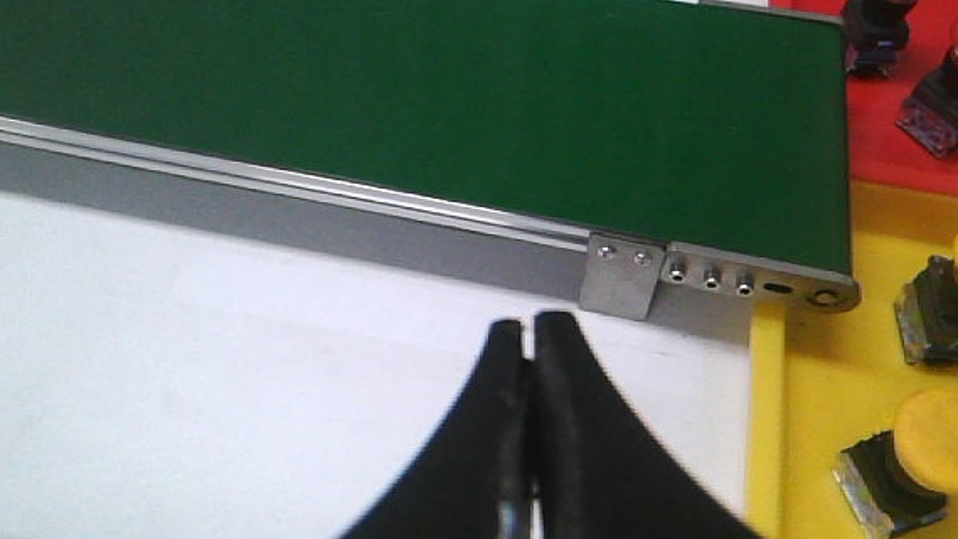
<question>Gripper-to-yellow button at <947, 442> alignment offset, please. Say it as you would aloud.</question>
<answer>right by fifteen centimetres, down by thirteen centimetres</answer>
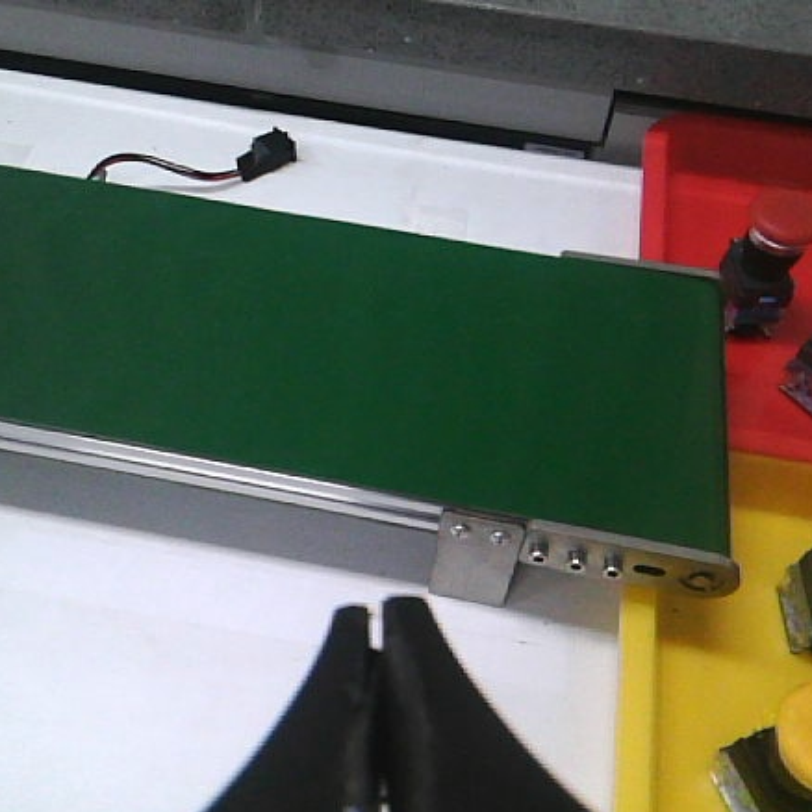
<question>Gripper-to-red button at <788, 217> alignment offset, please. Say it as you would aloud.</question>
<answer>right by twenty centimetres, up by one centimetre</answer>
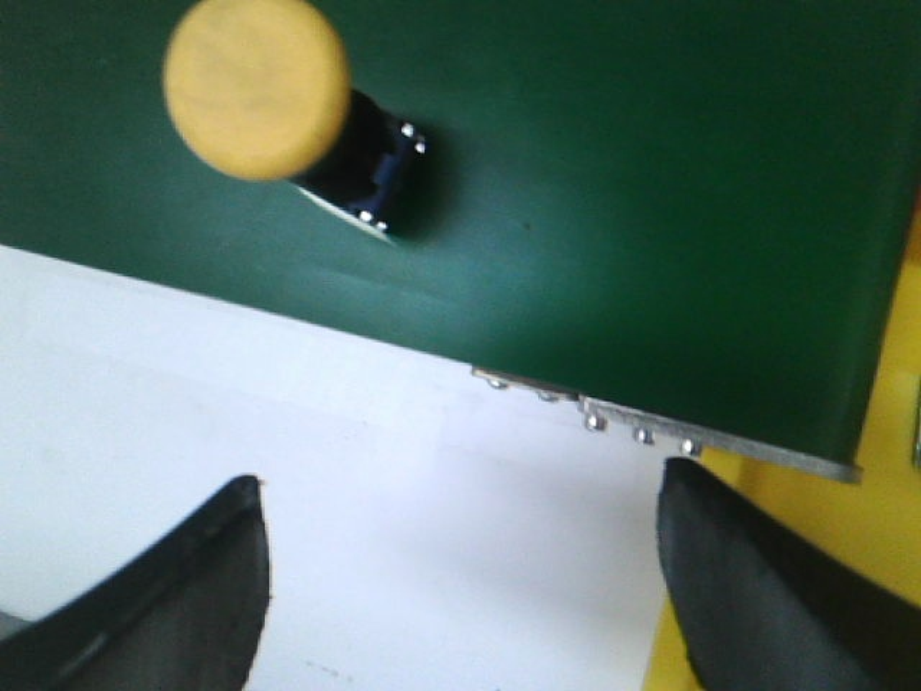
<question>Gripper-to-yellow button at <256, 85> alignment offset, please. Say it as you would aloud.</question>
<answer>left by four centimetres, up by seven centimetres</answer>
